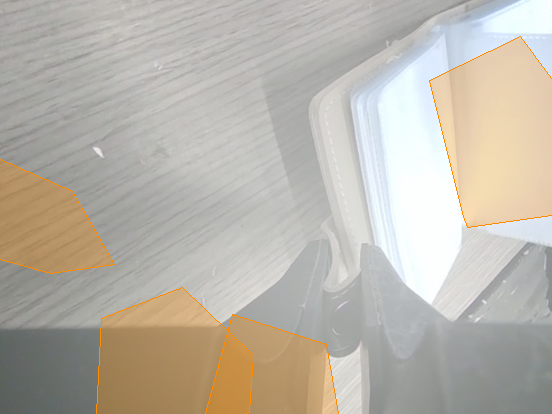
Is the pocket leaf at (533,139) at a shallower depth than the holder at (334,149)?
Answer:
No
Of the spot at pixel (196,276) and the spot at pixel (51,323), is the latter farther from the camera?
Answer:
No
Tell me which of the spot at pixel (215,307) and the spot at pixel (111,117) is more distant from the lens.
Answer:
The spot at pixel (215,307)
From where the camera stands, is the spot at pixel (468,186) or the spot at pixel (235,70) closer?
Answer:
The spot at pixel (235,70)
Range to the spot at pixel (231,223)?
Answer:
0.149 m
